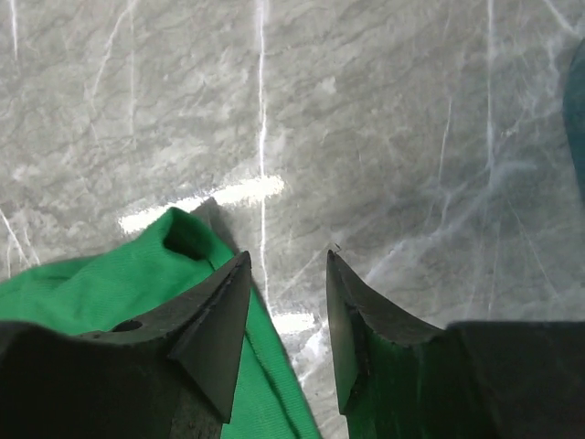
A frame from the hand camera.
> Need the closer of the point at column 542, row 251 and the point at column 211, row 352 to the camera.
the point at column 211, row 352
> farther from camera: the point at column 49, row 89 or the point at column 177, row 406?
the point at column 49, row 89
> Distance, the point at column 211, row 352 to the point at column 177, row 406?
0.022 m
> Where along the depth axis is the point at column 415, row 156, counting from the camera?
0.184 m
